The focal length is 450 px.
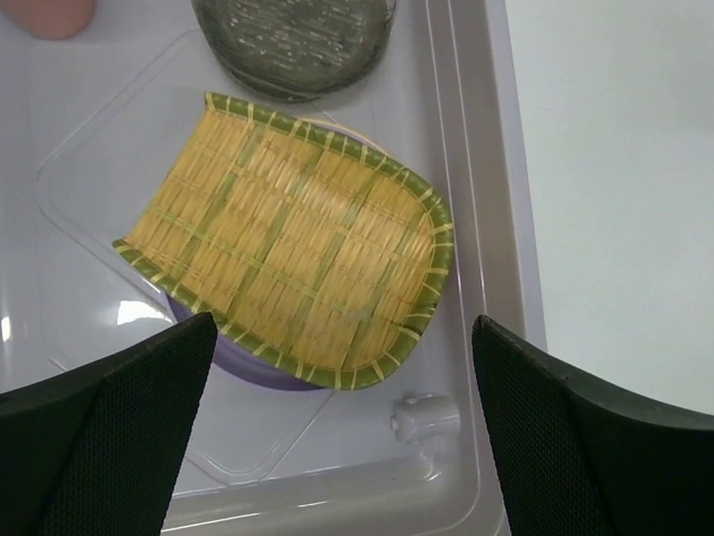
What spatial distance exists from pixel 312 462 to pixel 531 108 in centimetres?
35.9

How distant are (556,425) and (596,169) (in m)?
0.40

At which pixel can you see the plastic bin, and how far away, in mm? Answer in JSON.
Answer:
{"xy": [473, 200], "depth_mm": 312}

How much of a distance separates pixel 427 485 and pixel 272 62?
355 mm

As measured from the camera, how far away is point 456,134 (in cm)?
32.7

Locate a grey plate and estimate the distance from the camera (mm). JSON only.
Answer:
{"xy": [296, 40], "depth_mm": 350}

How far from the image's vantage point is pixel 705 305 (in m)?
0.43

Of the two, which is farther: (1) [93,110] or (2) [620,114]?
(2) [620,114]

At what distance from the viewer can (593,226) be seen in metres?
0.41

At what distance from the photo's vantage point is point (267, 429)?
1.116 ft

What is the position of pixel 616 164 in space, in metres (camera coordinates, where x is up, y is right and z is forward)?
(0.098, 0.246, 0.420)

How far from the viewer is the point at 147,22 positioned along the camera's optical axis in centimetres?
34.8

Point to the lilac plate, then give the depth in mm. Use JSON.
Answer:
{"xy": [232, 357], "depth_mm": 295}

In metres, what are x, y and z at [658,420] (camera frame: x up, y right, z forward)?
(-0.022, 0.045, 0.065)

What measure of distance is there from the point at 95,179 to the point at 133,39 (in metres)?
0.11

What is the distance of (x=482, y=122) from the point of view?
29.6 cm

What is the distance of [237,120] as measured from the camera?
313 mm

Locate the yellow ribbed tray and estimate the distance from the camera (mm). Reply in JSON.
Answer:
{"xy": [296, 262], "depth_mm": 329}

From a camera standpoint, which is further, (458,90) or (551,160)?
(551,160)

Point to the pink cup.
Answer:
(46,11)

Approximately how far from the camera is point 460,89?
31.8 centimetres

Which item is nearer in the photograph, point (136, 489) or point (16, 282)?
point (136, 489)
